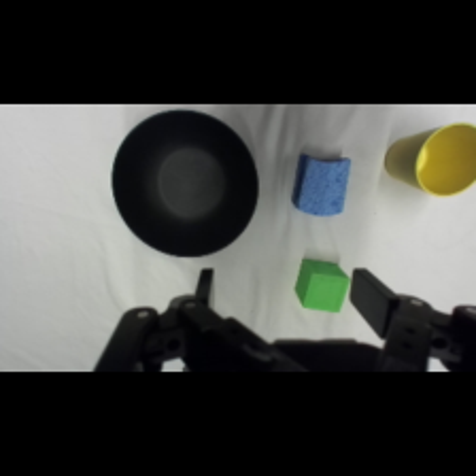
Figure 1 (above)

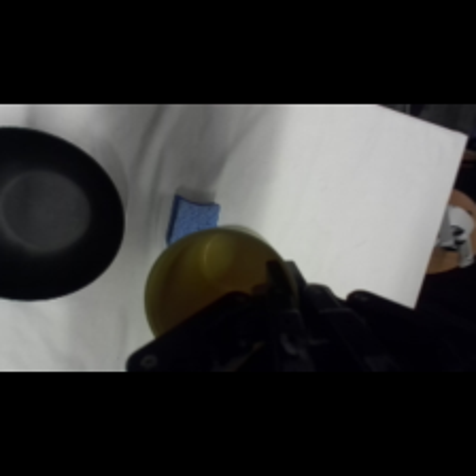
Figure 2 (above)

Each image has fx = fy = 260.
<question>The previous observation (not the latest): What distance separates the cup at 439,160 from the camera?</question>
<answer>33.6 centimetres.</answer>
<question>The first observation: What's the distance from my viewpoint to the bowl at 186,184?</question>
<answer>36.4 centimetres.</answer>
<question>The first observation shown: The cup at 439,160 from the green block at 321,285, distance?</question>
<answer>22.4 centimetres.</answer>
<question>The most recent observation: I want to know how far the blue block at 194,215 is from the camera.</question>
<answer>33.1 centimetres.</answer>
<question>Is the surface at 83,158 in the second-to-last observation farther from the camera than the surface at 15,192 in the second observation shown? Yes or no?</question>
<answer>Yes.</answer>
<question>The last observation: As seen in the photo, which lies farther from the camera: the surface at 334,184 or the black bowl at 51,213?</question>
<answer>The surface at 334,184.</answer>
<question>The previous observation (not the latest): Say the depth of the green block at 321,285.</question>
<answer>36.4 centimetres.</answer>
